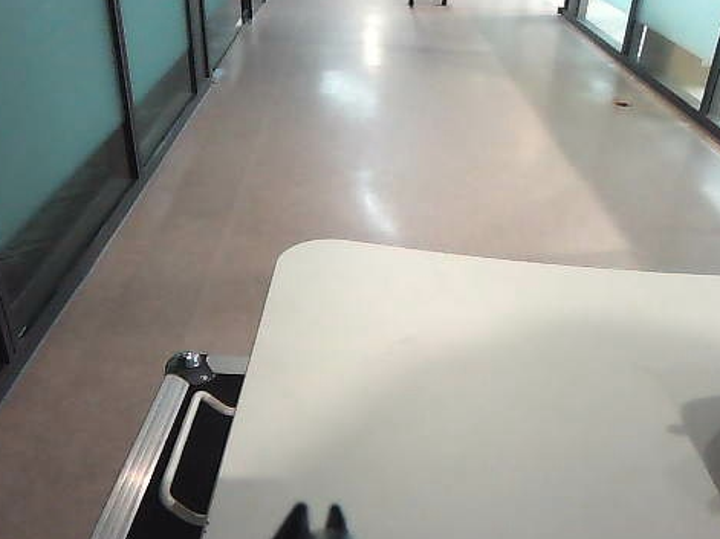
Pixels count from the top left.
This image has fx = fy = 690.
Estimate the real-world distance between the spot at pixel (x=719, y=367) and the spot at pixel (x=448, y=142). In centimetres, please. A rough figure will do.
234 centimetres.
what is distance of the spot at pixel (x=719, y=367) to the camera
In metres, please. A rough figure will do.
0.48 metres.
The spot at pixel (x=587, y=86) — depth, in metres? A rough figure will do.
3.45 metres.
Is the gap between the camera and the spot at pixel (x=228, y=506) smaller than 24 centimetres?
No.
